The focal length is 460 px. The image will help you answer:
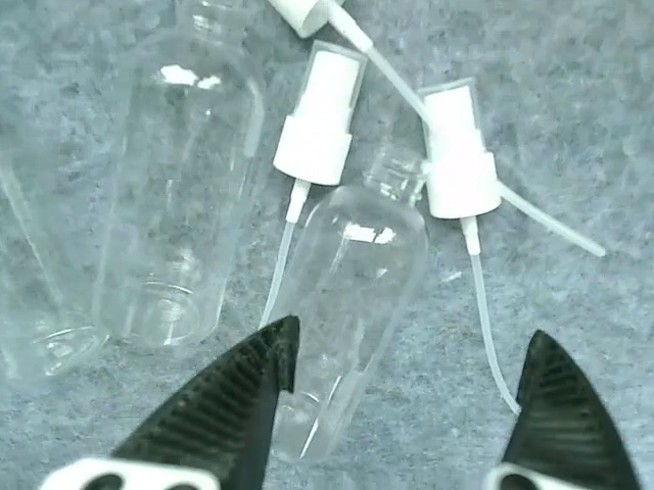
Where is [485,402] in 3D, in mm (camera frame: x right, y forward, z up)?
(61, 191, -65)

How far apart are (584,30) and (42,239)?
8.09 inches

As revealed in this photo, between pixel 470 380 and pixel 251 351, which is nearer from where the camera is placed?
pixel 251 351

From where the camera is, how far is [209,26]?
152 mm

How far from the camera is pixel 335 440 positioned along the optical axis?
20.2 centimetres

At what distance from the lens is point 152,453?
0.264 feet

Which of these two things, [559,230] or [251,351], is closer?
[251,351]

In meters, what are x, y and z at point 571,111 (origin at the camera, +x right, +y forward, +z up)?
(0.077, 0.152, 0.044)

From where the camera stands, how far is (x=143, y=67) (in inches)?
6.18

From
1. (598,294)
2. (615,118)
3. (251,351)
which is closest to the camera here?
(251,351)

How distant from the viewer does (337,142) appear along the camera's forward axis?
0.145 meters

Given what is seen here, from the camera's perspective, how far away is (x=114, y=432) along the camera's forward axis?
0.679 ft

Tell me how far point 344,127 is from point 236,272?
71 mm

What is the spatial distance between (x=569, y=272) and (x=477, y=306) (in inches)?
1.38

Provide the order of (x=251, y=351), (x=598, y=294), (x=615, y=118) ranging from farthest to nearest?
1. (x=598, y=294)
2. (x=615, y=118)
3. (x=251, y=351)

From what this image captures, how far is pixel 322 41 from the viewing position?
0.495 ft

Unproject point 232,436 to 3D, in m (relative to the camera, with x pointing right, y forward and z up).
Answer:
(-0.020, 0.086, -0.036)

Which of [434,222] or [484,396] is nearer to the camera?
[434,222]

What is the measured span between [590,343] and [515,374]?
3.0 centimetres

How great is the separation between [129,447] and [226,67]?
0.396 feet

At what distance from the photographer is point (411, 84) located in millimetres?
153

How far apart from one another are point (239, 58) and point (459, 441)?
0.175 meters

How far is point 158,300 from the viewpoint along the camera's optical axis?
0.184m
